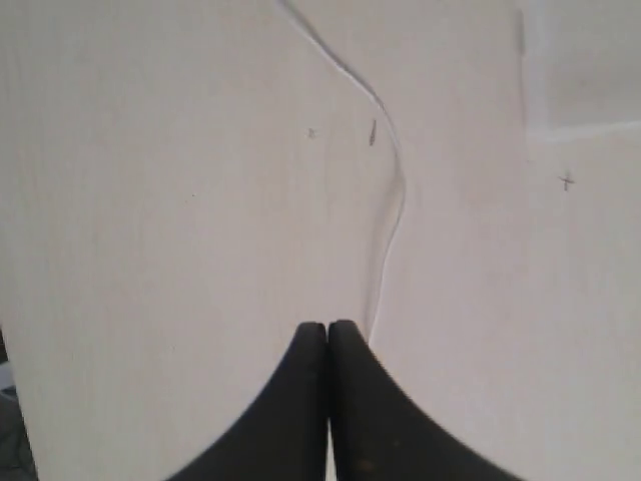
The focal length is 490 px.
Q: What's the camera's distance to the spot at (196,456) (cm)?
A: 29 centimetres
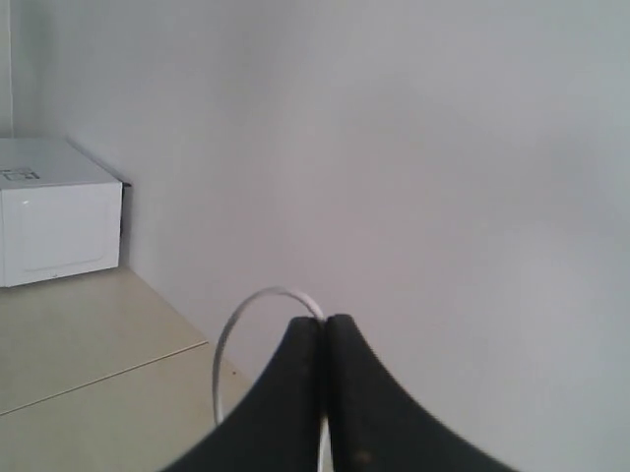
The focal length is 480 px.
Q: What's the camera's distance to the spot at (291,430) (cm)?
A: 7 centimetres
